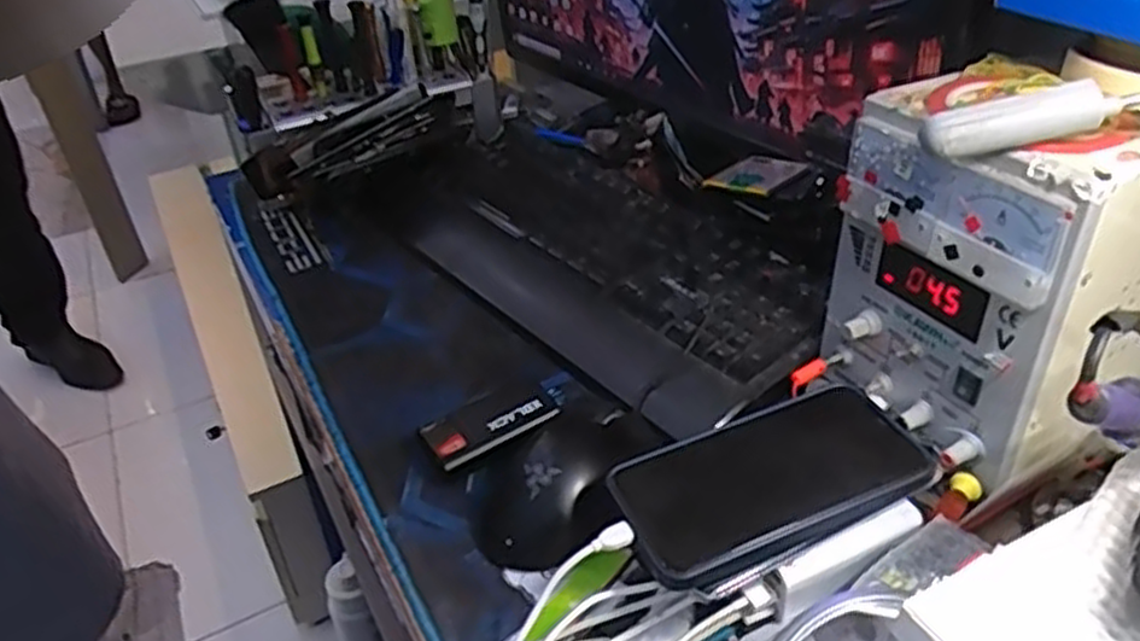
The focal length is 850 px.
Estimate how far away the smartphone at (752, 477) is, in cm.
44.7
